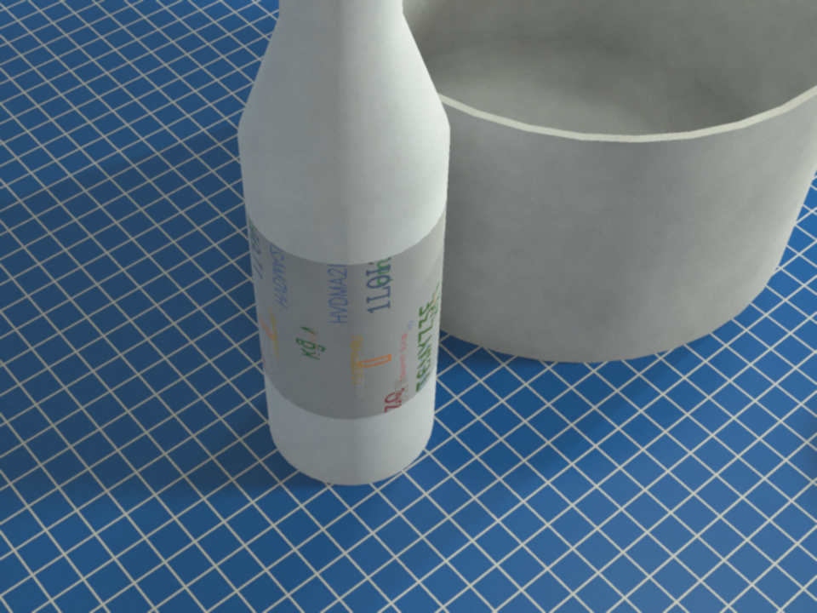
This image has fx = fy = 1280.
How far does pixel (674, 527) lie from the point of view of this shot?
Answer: Roughly 439 millimetres.
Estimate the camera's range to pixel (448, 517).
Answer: Roughly 440 millimetres.
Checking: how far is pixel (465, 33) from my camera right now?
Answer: Roughly 592 millimetres.
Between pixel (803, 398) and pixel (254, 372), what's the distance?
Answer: Roughly 205 millimetres.
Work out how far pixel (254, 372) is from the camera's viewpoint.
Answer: Roughly 478 millimetres.
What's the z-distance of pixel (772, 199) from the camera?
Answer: Roughly 446 millimetres.
